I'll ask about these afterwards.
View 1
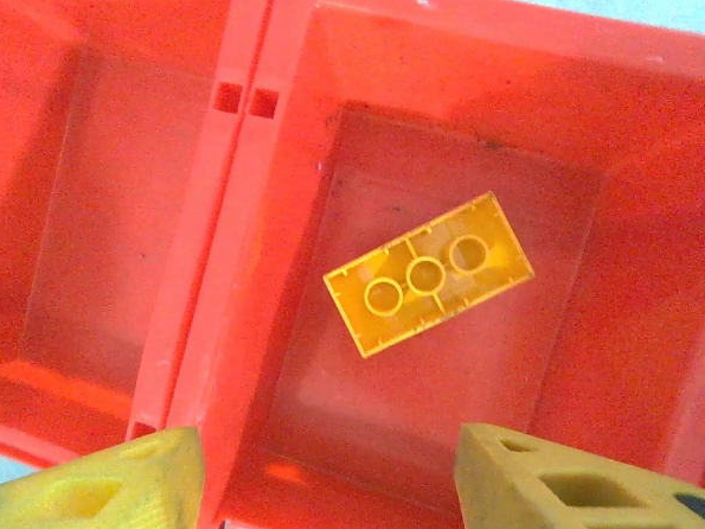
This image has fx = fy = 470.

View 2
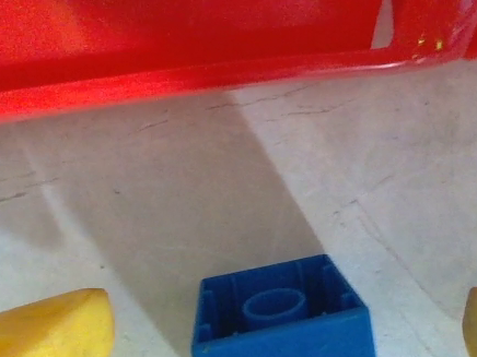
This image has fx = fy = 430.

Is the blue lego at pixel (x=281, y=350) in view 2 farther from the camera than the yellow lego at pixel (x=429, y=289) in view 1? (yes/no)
No
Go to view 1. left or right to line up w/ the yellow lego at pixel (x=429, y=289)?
Right
